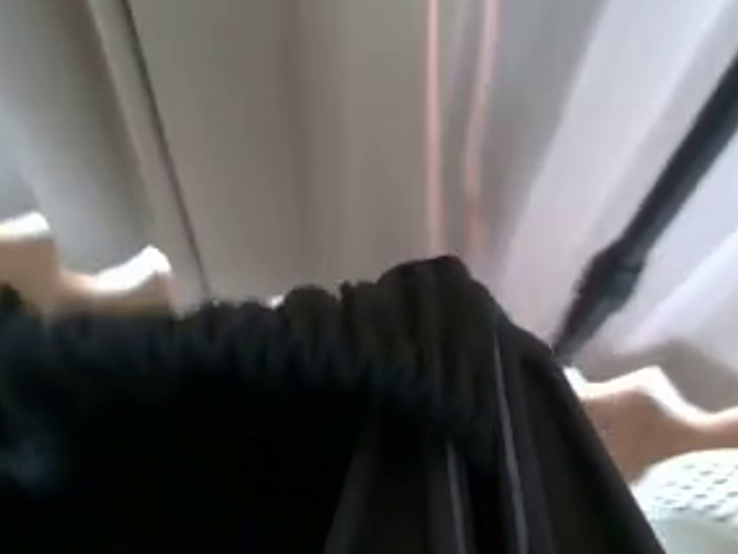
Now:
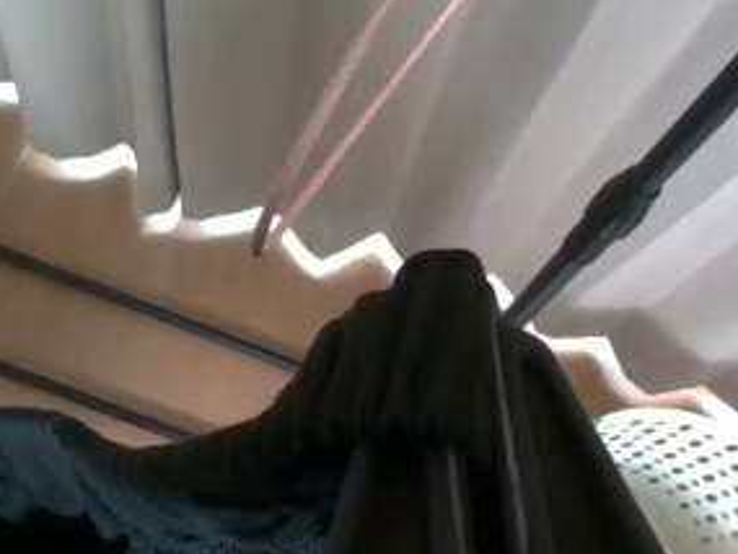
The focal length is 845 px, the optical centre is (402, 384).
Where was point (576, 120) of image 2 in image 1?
[577, 178]
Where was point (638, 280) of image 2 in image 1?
[672, 321]
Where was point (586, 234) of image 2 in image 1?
[581, 313]
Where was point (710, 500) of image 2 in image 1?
out of view
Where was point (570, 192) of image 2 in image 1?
[587, 245]
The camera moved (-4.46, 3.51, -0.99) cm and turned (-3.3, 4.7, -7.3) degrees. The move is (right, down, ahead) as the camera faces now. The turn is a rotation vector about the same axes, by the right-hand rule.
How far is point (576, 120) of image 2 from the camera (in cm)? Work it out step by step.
Same point in image 1: (577, 178)
Lens distortion: small
Without the rotation = (577, 178) rotated by (3.3, -4.7, 7.3) degrees = (536, 149)
Disparity in x = 536 − 576 = -40 px
Pixels from centre = 536 − 402 = 134 px
Depth = (focal length × move right − pixels from centre × move ahead) / disparity = (845 × (-4.46) − 134 × (-0.99)) / (-40) = (-3768.7 − (-132.66)) / (-40) = -3636.04 / (-40) = 90.9 cm
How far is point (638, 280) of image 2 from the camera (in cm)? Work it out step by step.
Same point in image 1: (672, 321)
Lens distortion: small
Without the rotation = (672, 321) rotated by (3.3, -4.7, 7.3) degrees = (607, 304)
Disparity in x = 607 − 638 = -31 px
Pixels from centre = 607 − 402 = 205 px
Depth = (focal length × move right − pixels from centre × move ahead) / disparity = (845 × (-4.46) − 205 × (-0.99)) / (-31) = (-3768.7 − (-202.95)) / (-31) = -3565.75 / (-31) = 115.0 cm
